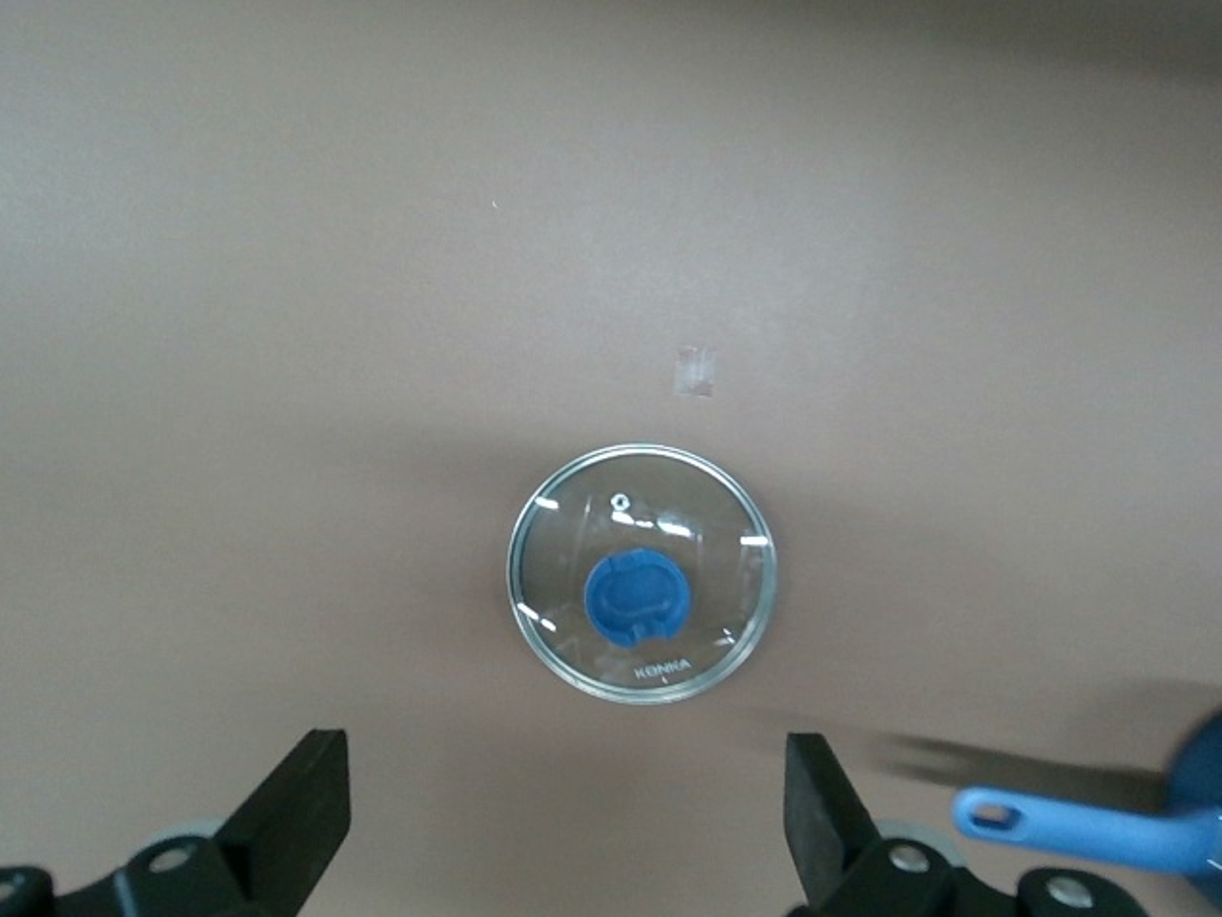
> Would a gripper moving from the blue knob to the handle need to go rightward in the frame?
(1) yes
(2) no
1
> If someone accidentally deleted half the image and the handle vanished, which half went, right or left?
(1) right
(2) left
1
> Suppose the blue knob and the lid traded containers that were each made to measure. Which would end up not fitting, the blue knob or the lid?
(1) the lid
(2) the blue knob
1
> In a smallest-to-largest lineup, would putting the blue knob before the lid be a mistake?
(1) yes
(2) no
2
